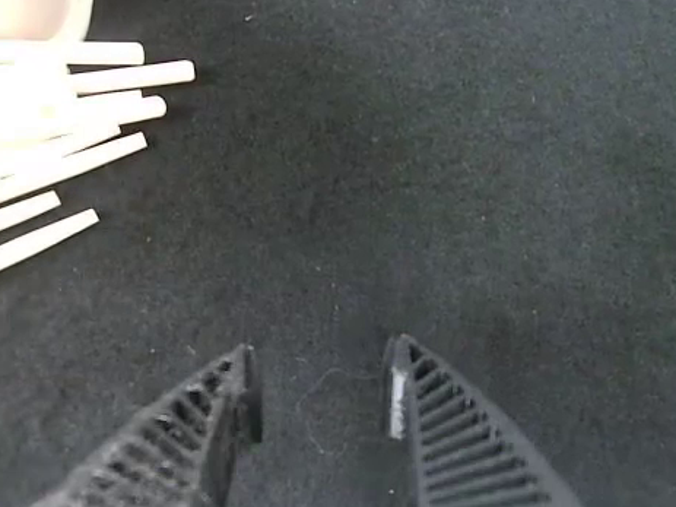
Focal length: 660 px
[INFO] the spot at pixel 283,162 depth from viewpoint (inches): 7.8
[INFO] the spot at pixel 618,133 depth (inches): 8.3
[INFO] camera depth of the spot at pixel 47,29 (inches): 7.6
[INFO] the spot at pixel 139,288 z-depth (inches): 7.1
